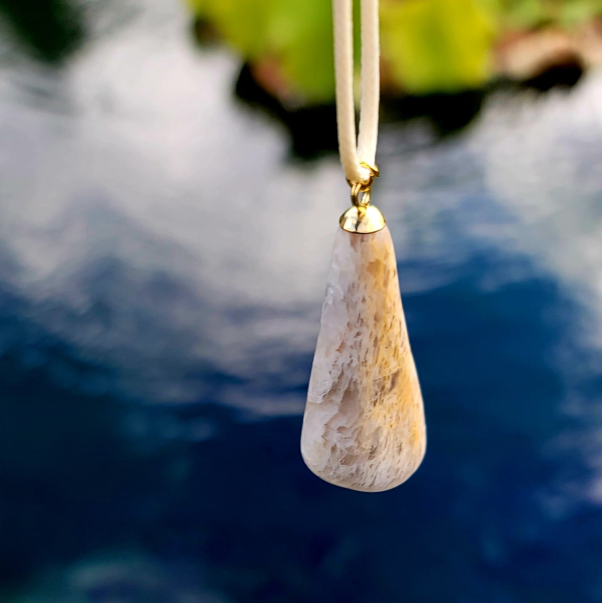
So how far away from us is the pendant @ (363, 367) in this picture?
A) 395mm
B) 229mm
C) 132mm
C

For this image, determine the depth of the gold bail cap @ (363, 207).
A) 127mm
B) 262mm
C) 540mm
A

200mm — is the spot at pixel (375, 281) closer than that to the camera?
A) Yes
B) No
A

